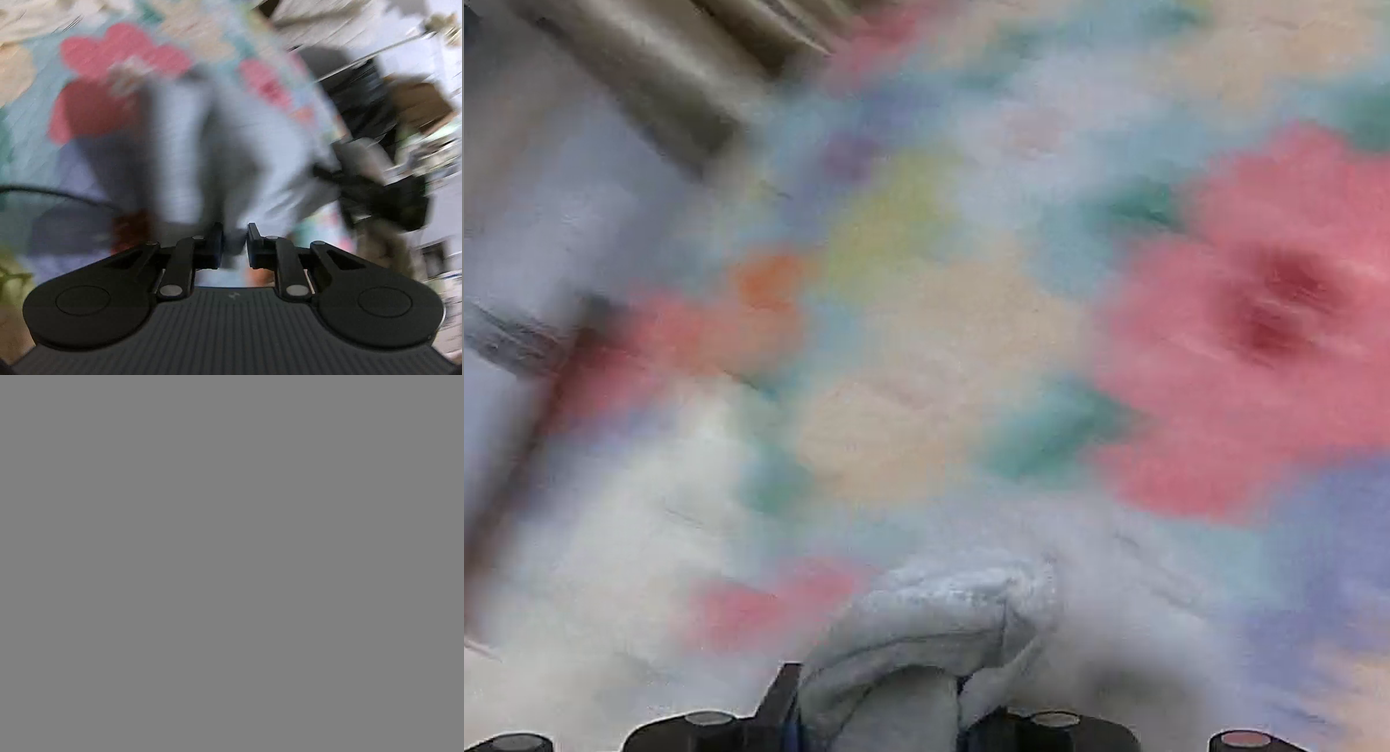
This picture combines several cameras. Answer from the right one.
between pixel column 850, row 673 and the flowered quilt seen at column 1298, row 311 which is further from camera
The flowered quilt seen at column 1298, row 311
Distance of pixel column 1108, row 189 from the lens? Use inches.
Approx. 15.4 in
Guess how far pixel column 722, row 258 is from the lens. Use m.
Approx. 0.742 m
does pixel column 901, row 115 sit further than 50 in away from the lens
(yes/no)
No
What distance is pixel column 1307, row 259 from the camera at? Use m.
Approx. 0.278 m
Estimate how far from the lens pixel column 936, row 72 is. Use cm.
Approx. 64.4 cm
